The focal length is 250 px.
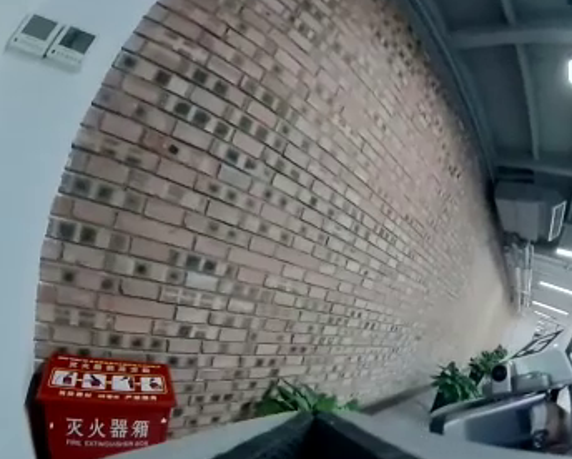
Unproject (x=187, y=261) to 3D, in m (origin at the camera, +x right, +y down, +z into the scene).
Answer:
(-0.317, 0.095, 0.781)

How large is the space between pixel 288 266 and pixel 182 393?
0.651 m

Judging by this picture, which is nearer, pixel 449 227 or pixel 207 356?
pixel 207 356

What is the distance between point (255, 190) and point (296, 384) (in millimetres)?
971

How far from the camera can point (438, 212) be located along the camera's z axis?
171.0 centimetres

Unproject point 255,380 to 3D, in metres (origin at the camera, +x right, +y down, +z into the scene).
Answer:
(-0.151, 0.653, 0.970)

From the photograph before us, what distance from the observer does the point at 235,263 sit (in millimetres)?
877

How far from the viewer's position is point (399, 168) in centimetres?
134.7

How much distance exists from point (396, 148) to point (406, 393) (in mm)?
2357

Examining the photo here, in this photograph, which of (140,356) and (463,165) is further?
(463,165)

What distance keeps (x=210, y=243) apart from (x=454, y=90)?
203.6cm

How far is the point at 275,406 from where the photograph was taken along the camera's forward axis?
873 millimetres

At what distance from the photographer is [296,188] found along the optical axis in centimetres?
98.8

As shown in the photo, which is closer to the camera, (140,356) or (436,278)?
(140,356)

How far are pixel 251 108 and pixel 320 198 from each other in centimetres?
43.5

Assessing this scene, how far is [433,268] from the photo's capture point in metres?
1.817

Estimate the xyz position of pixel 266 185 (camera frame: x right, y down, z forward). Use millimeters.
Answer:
(-68, -158, 915)

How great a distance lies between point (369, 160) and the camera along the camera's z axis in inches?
47.19

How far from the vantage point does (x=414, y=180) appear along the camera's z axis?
145.2 centimetres

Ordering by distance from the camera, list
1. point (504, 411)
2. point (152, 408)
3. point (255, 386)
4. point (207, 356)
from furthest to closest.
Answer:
1. point (255, 386)
2. point (207, 356)
3. point (152, 408)
4. point (504, 411)

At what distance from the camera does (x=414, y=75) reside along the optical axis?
1330 mm

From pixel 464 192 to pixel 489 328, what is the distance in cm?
449.2

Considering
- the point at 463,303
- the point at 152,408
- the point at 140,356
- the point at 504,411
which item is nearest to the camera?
the point at 504,411
